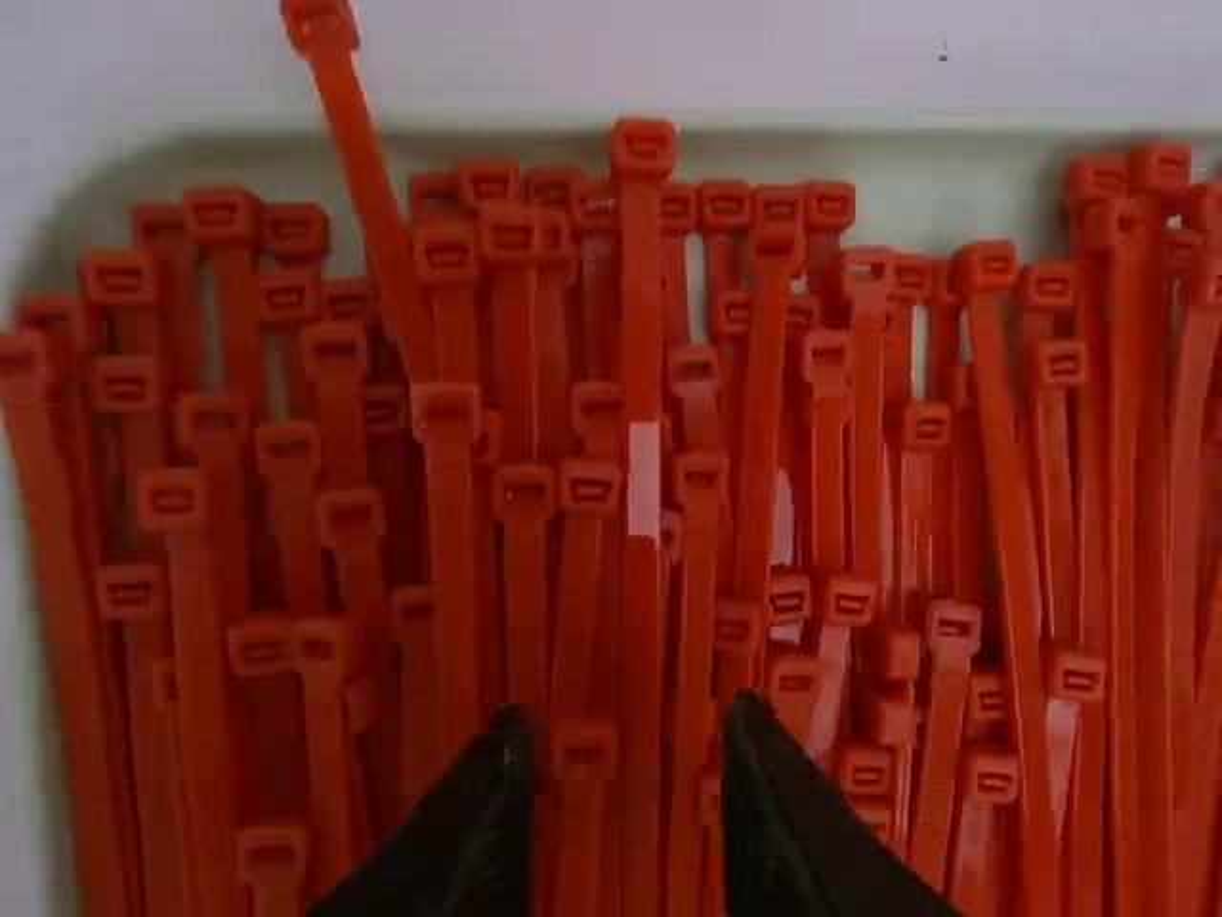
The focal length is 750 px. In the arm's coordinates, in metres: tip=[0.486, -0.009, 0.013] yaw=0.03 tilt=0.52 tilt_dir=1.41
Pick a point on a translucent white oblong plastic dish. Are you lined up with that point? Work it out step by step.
Translucent white oblong plastic dish: at (936, 190)
Spot straight below the gripper: (615, 693)
Gap right in the picture ~ 0.058 m
Gap up in the picture ~ 0.085 m
Picture right, in the arm's axes = (cos(yaw), sin(yaw)) = (cos(0.03), sin(0.03)) = (1.000, 0.030)
Picture up, in the arm's axes = (-sin(yaw), cos(yaw)) = (-0.030, 1.000)
Move = gap right * picture right + gap up * picture up = 0.058 * (1.000, 0.030) + 0.085 * (-0.030, 1.000) = (0.055, 0.087) m
Target = tip + move = (0.486, -0.009) + (0.055, 0.087) = (0.541, 0.078) m
Length of the move = sqrt(0.055**2 + 0.087**2) = 0.103 m
Lined up (within 0.02 m)? 0.103 >= 0.02, so no
